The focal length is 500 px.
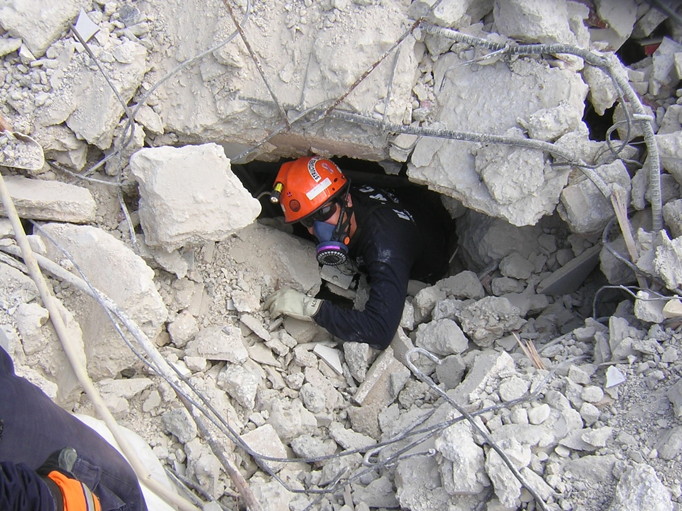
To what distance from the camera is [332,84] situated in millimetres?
2934

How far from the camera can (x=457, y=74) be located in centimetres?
305

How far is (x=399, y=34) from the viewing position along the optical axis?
9.56 ft

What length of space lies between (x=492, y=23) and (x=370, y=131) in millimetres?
941

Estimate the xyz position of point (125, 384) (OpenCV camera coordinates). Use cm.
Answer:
(-113, 68, 265)

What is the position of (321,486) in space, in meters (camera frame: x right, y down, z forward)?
(-0.10, 1.25, 2.71)

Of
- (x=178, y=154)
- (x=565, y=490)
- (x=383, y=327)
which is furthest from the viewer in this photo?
(x=383, y=327)

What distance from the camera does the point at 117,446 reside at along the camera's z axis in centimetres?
241

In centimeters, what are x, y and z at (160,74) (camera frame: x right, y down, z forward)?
(-107, -107, 297)

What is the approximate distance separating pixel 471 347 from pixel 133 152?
2.41 m

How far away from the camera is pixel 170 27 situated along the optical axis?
296 cm

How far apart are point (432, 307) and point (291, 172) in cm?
140

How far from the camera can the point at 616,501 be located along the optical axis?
6.84 feet

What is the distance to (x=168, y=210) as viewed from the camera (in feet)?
8.77

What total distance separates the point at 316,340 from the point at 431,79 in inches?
75.8

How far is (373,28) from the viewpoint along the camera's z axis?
113 inches

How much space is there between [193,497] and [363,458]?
0.92 metres

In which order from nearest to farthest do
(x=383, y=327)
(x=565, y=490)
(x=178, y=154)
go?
(x=565, y=490)
(x=178, y=154)
(x=383, y=327)

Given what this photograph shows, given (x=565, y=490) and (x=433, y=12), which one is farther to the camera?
(x=433, y=12)

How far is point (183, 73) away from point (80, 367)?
1739 millimetres

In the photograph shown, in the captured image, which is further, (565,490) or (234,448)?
(234,448)

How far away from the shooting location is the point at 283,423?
2871mm
